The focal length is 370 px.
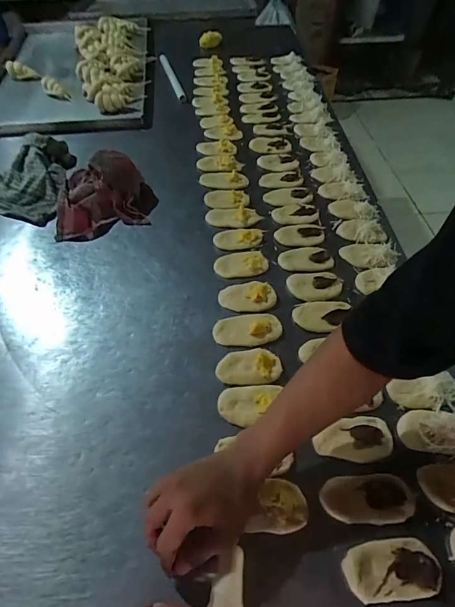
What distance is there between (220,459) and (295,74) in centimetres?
107.8

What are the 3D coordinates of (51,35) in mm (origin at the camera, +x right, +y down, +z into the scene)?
(-576, -878, 1203)

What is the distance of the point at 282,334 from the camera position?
56.8cm

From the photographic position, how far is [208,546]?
364 mm

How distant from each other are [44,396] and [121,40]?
1.215 m

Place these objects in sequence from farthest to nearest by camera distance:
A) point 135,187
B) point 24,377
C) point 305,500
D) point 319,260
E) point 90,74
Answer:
1. point 90,74
2. point 135,187
3. point 319,260
4. point 24,377
5. point 305,500

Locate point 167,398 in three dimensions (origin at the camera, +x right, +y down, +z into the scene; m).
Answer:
(-0.085, 0.133, 0.516)

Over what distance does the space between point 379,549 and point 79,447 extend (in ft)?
1.230

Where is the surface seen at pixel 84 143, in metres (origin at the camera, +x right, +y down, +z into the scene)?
(-0.340, -0.379, 0.870)

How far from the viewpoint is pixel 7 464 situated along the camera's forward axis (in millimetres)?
463

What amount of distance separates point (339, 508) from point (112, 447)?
11.37 inches

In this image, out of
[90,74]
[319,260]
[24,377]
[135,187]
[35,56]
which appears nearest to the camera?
[24,377]

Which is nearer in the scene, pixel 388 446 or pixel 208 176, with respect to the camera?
pixel 388 446

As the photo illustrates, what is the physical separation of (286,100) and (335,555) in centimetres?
103.3

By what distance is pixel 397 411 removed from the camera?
49.7cm

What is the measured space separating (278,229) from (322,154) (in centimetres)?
28.6

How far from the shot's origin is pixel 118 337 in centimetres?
57.5

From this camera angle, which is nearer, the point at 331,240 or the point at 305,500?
the point at 305,500

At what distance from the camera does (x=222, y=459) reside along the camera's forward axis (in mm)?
383

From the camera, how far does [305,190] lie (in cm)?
76.9

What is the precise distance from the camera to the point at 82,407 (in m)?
0.511

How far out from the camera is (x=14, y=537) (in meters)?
0.415

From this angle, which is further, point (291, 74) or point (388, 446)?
point (291, 74)
